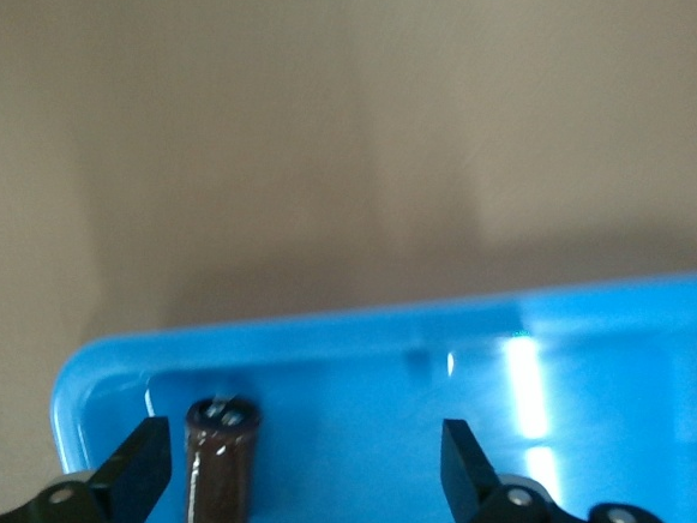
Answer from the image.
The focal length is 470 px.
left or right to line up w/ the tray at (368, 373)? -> Right.
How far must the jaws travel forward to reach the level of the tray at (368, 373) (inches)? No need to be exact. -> About 1 inch along the axis.
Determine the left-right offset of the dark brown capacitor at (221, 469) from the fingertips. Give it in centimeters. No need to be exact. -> 3 centimeters to the left.
